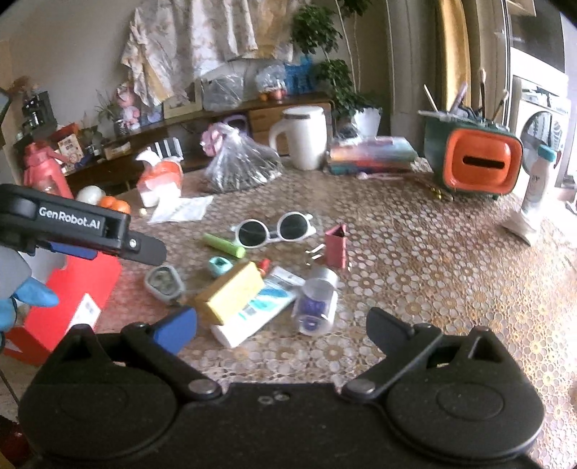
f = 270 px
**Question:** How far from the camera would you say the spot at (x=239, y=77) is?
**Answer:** Around 54.9 in

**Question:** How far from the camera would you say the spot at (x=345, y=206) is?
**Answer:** Around 17.9 in

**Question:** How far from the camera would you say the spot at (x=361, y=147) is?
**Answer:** Around 21.3 in

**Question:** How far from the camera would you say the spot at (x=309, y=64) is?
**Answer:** Around 57.7 in

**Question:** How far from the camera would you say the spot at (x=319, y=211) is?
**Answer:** Around 17.7 in

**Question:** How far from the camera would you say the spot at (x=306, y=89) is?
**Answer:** Around 63.2 in

